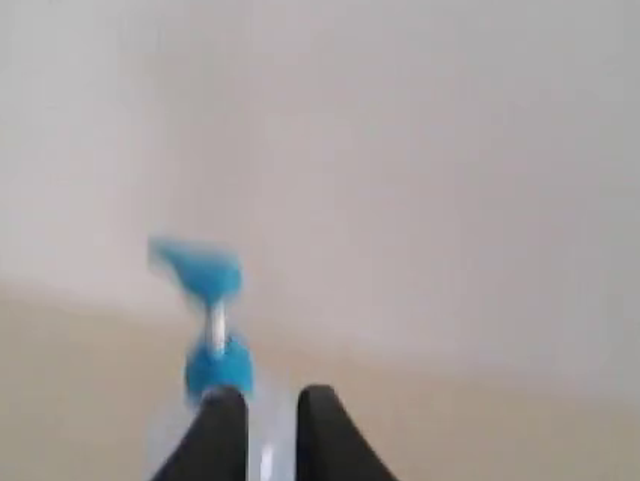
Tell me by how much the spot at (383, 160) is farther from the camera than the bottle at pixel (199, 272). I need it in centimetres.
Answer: 27.9
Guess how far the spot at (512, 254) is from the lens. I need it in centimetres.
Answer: 58.4
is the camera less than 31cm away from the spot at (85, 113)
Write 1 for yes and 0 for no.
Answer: 0
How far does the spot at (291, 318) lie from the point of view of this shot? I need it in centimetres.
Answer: 66.6
